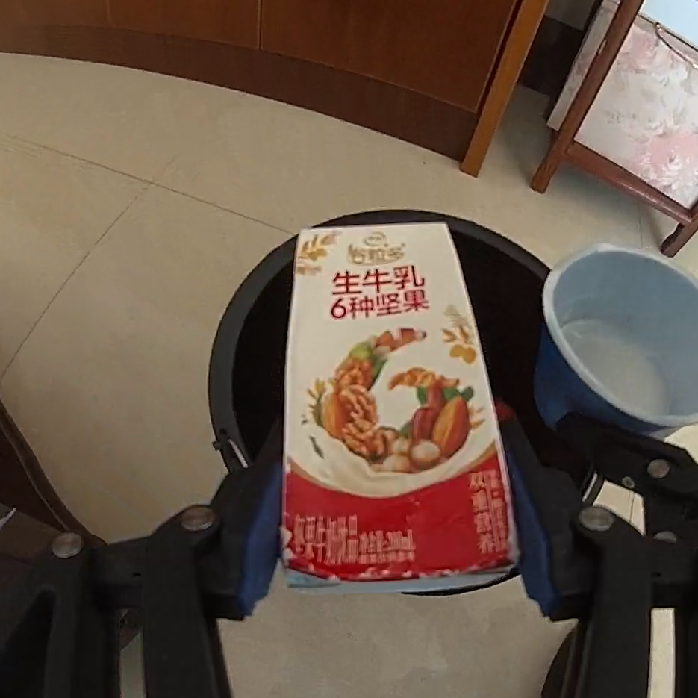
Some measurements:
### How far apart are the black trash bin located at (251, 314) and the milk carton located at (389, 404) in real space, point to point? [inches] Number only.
6.8

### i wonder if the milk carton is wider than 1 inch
yes

